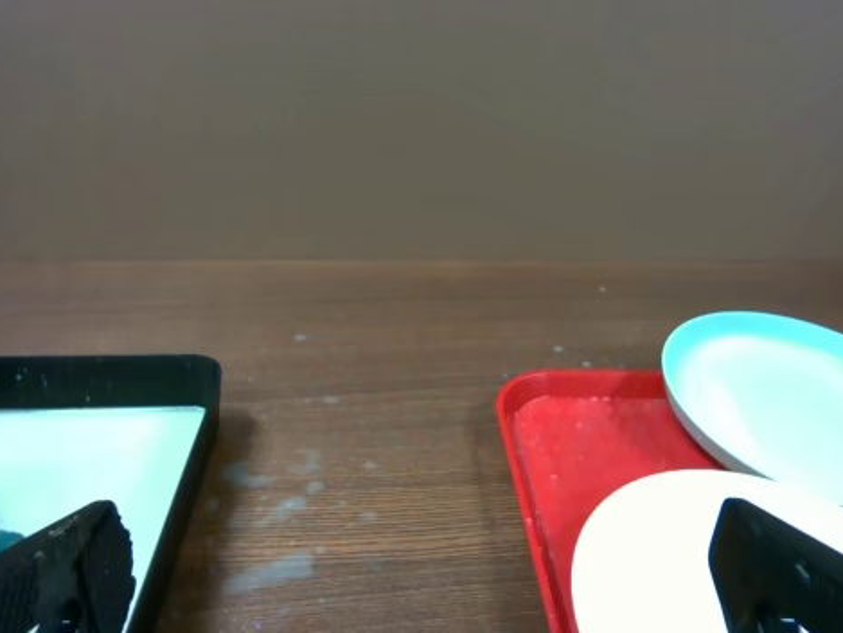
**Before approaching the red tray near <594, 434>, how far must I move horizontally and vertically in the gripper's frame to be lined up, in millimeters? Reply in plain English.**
The in-plane displacement from the gripper axis to the red tray near <594, 434> amounts to 112 millimeters to the right and 159 millimeters down.

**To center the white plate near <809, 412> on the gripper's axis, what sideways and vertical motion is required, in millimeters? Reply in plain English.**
The alignment correction needed for the white plate near <809, 412> in the gripper's frame is 269 millimeters to the right and 159 millimeters down.

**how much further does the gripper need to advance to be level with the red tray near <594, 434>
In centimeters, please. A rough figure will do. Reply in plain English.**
For the fingertips to be even with the red tray near <594, 434>, the arm must advance 24 centimeters.

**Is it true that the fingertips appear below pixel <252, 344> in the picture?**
Yes.

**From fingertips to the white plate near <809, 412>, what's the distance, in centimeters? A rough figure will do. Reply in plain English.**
The Euclidean distance from the gripper fingertips to the white plate near <809, 412> is 41 centimeters.

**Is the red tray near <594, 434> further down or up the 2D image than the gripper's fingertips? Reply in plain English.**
In the 2D image, the red tray near <594, 434> appears further up.

